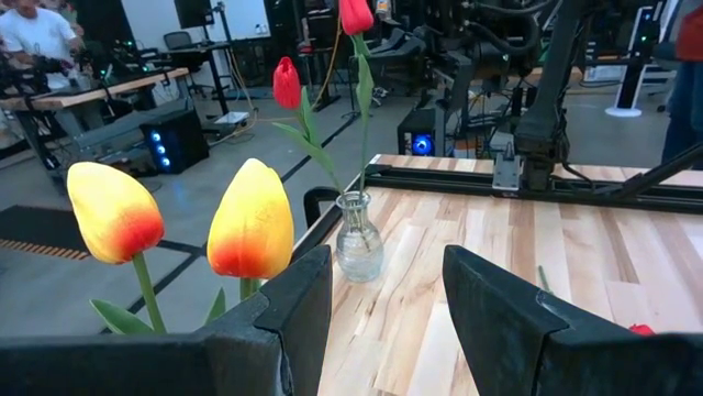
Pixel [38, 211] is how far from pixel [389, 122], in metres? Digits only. 3.32
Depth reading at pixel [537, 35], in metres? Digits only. 0.43
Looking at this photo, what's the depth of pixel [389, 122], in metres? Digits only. 4.00
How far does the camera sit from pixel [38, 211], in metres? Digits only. 2.89
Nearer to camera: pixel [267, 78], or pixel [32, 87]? pixel [32, 87]
